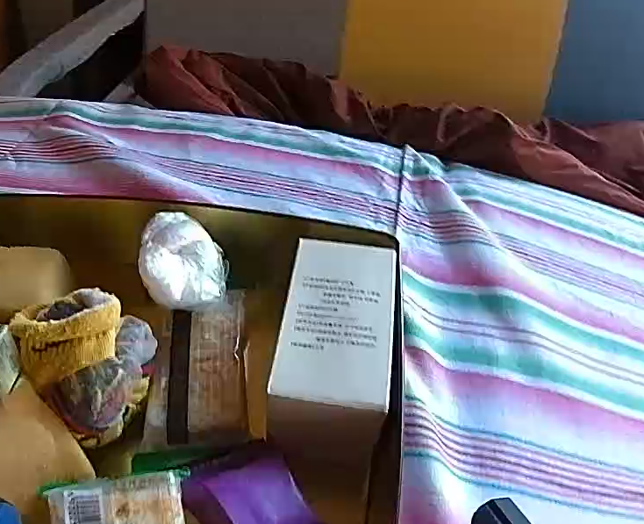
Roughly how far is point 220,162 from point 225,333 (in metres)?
0.205

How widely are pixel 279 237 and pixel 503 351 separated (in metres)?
0.150

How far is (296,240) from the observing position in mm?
306

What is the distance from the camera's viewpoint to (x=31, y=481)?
0.597 ft

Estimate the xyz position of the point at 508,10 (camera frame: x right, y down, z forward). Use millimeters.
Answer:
(336, -447, 842)

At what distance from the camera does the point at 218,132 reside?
1.540 ft

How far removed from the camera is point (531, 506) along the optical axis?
23.8 cm

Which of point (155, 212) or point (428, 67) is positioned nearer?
point (155, 212)

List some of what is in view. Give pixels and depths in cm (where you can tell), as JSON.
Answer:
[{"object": "maroon cloth", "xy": [554, 141]}, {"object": "striped cloth", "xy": [642, 387], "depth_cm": 31.4}, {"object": "yellow sock", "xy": [72, 339], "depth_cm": 21.4}, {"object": "white box", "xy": [339, 334], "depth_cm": 23.5}]

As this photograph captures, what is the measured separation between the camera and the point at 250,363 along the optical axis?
0.262 meters

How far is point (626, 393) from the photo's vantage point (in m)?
0.307

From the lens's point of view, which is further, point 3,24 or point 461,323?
point 3,24

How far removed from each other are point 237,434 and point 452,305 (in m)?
0.173

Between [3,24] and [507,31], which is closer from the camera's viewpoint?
[507,31]

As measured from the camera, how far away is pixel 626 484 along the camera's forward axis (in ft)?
0.840

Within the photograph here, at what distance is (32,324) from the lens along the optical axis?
214 mm

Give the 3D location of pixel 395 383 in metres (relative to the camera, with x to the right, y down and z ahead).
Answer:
(0.032, 0.051, 0.227)

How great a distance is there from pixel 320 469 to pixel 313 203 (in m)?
0.213
